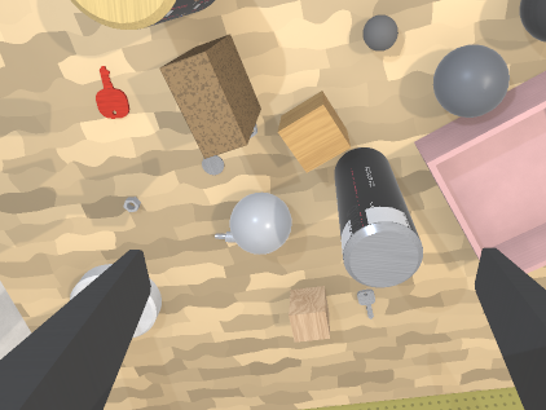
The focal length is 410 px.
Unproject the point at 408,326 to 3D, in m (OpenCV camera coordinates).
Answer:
(0.158, 0.139, 0.474)

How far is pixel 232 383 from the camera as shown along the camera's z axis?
0.543 meters

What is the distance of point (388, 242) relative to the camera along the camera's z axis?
0.847 ft

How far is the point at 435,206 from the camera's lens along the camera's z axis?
0.392 m

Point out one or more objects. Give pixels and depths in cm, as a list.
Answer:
- box (214, 96): 26.8 cm
- can (374, 221): 25.9 cm
- ball (381, 32): 29.1 cm
- block (313, 132): 32.1 cm
- coin (212, 164): 38.9 cm

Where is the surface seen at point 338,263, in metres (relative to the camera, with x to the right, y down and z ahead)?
(0.071, 0.061, 0.437)

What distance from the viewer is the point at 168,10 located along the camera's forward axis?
0.706 ft

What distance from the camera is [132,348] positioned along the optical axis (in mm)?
524

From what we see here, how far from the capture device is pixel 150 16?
214mm

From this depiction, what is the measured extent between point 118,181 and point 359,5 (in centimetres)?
27.3

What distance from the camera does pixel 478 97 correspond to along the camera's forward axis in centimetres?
28.1

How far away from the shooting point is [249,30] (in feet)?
1.069
